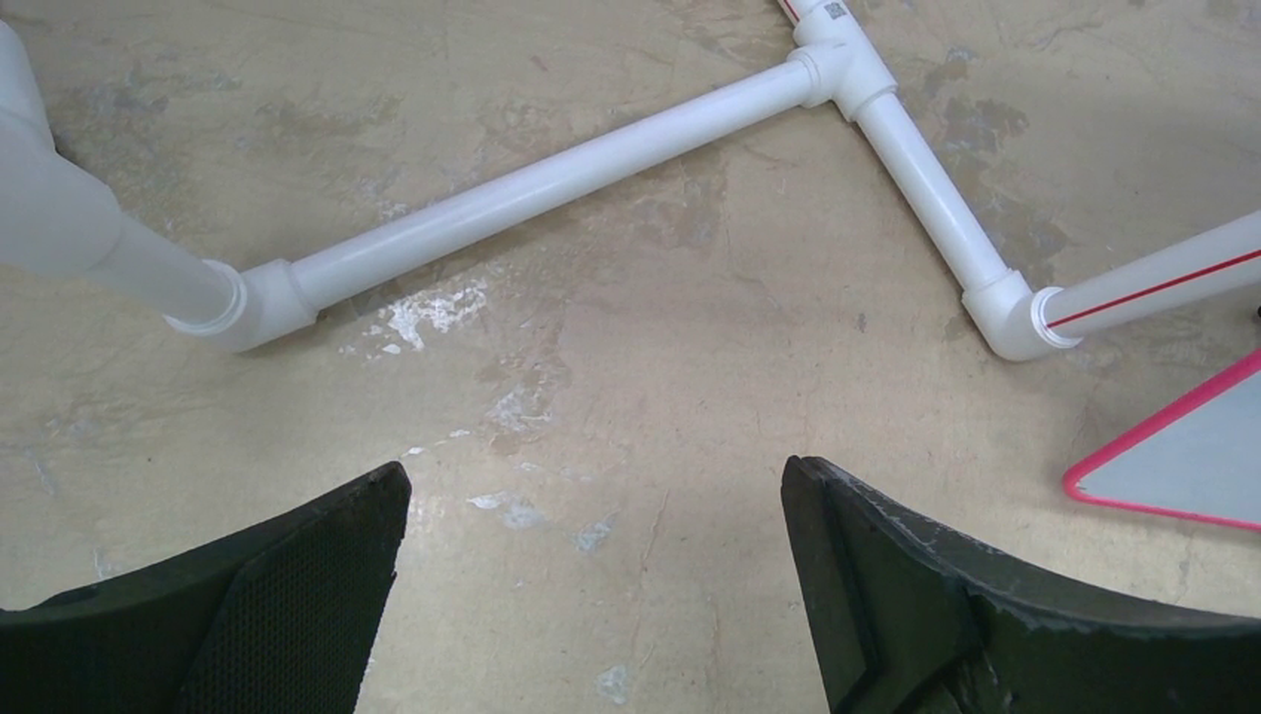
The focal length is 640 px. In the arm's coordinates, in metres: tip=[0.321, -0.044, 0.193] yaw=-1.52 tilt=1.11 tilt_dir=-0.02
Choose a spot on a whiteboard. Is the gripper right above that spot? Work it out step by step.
Whiteboard: at (1190, 461)
Spot straight below the gripper: (569, 503)
Error right in the picture: about 0.298 m
Error up in the picture: about 0.019 m
Picture right, in the arm's axes = (cos(yaw), sin(yaw)) = (cos(-1.52), sin(-1.52)) = (0.051, -0.999)
Picture up, in the arm's axes = (-sin(yaw), cos(yaw)) = (0.999, 0.051)
Move = error right * picture right + error up * picture up = 0.298 * (0.051, -0.999) + 0.019 * (0.999, 0.051) = (0.034, -0.297) m
Goal = tip + move = (0.321, -0.044) + (0.034, -0.297) = (0.355, -0.341) m
Distance to move = sqrt(0.034^2 + (-0.297)^2) = 0.299 m
Lined up (within 0.02 m)? 0.299 >= 0.02, so no
